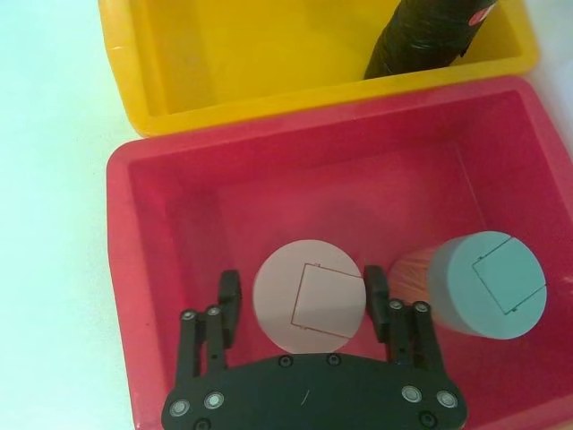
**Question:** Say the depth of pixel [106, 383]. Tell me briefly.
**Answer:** I'd estimate 212mm.

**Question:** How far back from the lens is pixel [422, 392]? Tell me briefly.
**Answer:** Approximately 101mm.

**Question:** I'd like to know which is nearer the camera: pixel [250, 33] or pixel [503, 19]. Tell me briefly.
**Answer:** Pretty sure it's pixel [503, 19].

